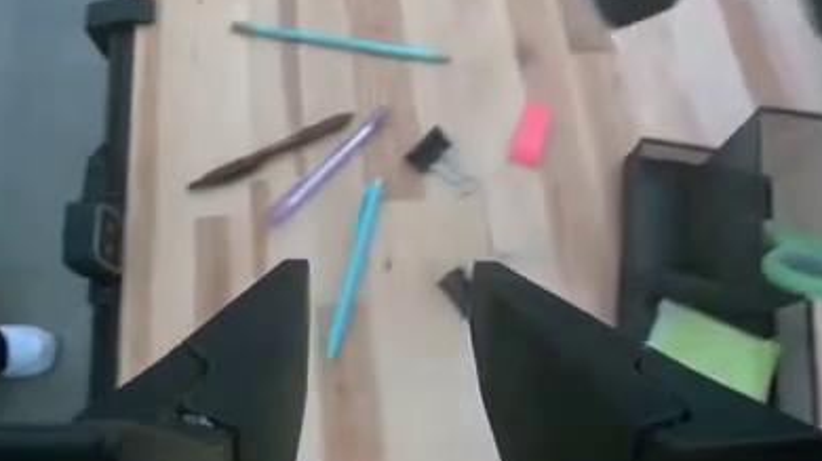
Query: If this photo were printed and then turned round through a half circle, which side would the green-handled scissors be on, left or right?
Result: left
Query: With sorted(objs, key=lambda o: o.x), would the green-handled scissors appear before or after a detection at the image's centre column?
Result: after
